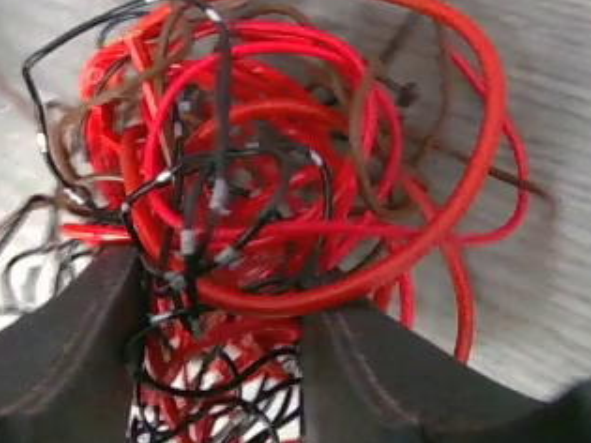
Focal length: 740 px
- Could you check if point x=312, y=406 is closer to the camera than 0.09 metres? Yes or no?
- No.
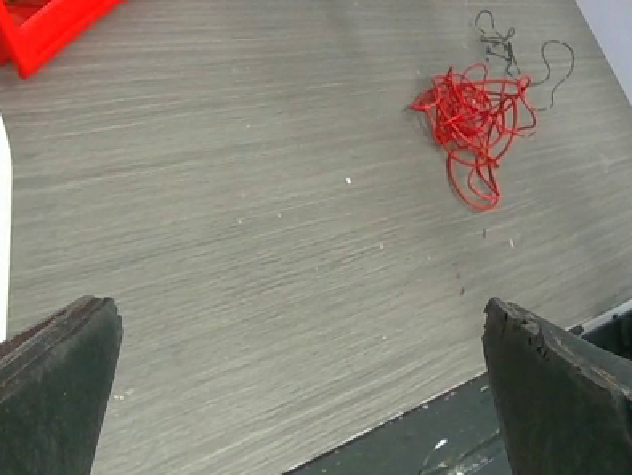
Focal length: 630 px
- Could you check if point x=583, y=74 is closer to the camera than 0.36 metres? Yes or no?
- No.
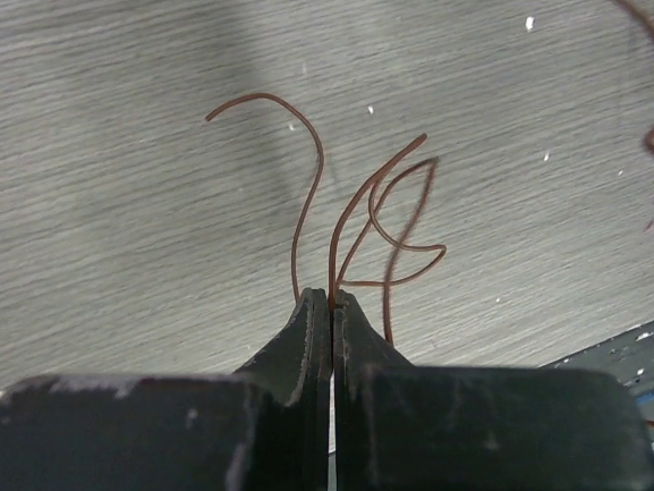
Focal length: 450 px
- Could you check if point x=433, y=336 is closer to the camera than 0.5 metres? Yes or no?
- Yes.
